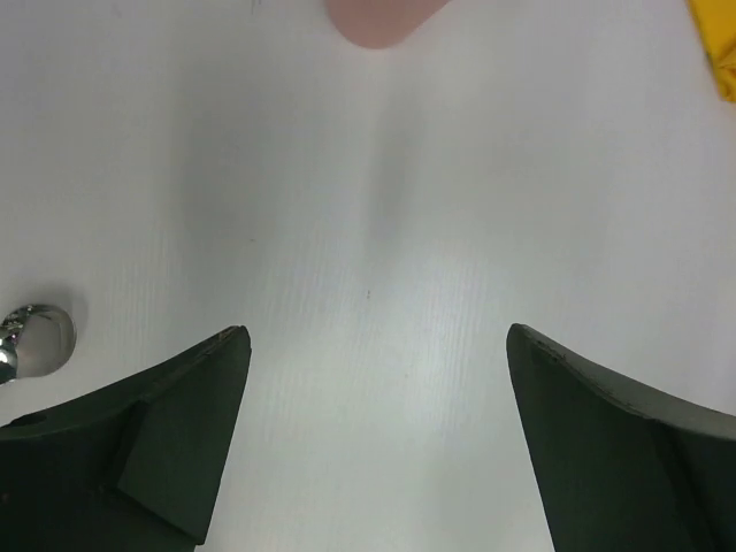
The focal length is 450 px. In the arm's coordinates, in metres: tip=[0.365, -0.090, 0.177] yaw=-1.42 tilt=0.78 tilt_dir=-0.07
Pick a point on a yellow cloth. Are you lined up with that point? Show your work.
Yellow cloth: at (719, 46)
Spot straight below the gripper: (328, 280)
Offset right in the image: about 0.289 m
Offset up in the image: about 0.166 m
Image right, in the arm's axes = (cos(yaw), sin(yaw)) = (cos(-1.42), sin(-1.42)) = (0.150, -0.989)
Image up, in the arm's axes = (-sin(yaw), cos(yaw)) = (0.989, 0.150)
Move = offset right * image right + offset up * image up = 0.289 * (0.150, -0.989) + 0.166 * (0.989, 0.150) = (0.208, -0.261) m
Goal = tip + move = (0.365, -0.090) + (0.208, -0.261) = (0.573, -0.351) m
Distance to move = sqrt(0.208^2 + (-0.261)^2) = 0.334 m
Lined up (within 0.02 m)? 0.334 >= 0.02, so no
